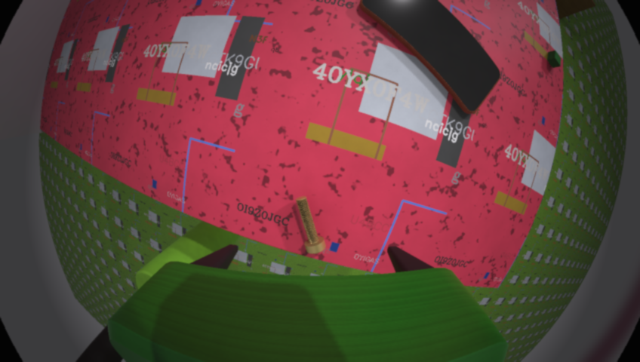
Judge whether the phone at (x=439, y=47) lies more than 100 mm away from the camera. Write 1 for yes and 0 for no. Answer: 1
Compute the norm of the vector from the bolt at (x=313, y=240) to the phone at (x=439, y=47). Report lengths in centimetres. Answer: roughly 21.9 cm
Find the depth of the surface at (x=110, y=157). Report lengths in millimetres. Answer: Looks like 202 mm.
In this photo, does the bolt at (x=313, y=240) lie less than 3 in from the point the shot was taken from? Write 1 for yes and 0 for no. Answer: 0
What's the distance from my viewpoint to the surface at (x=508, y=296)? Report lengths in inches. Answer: Close to 49.8 in.
